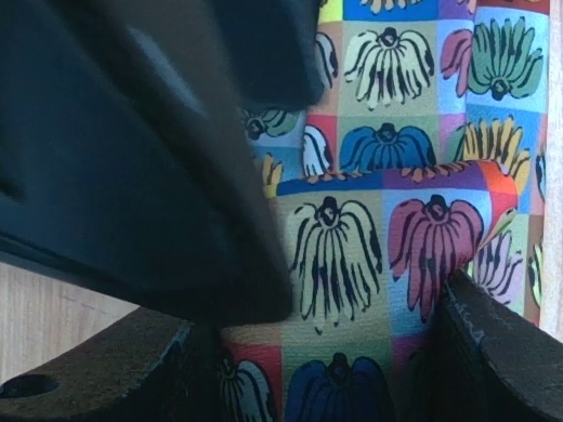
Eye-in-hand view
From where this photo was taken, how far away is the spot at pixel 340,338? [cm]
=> 11.7 centimetres
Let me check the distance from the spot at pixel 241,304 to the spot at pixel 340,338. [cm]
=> 3.6 centimetres
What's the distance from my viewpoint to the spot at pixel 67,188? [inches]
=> 2.7 inches
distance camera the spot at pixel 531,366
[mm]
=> 83 millimetres
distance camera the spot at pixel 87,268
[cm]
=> 8.0 centimetres
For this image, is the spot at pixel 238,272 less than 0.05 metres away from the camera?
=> no
